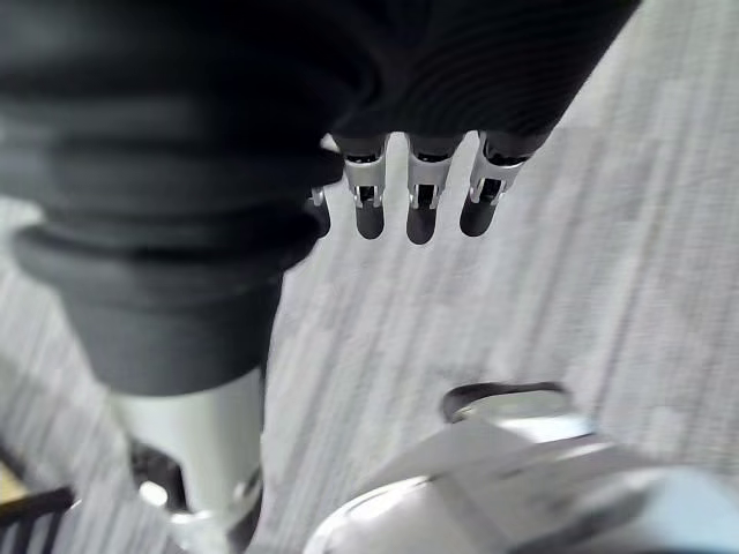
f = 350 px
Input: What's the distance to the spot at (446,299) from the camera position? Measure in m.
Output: 0.623 m.
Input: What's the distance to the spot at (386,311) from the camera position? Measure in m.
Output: 0.655 m.
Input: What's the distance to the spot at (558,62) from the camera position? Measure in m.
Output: 0.064 m.
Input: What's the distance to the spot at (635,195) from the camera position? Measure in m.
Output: 0.554 m.
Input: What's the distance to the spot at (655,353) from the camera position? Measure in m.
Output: 0.514 m.
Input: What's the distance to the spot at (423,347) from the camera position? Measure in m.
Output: 0.622 m.
